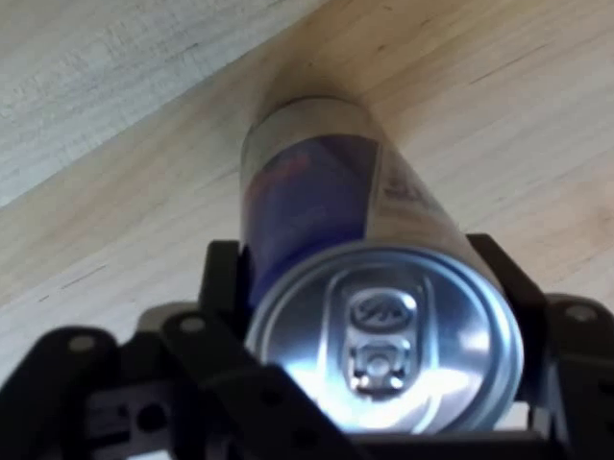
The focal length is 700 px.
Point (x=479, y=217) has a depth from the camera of 25.9 centimeters.
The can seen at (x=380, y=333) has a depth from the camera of 13.5 centimeters.
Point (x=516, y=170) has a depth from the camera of 25.4 centimeters.
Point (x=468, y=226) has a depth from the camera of 26.0 centimeters.
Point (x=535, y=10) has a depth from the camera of 23.3 centimeters.
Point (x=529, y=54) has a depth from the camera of 23.9 centimeters.
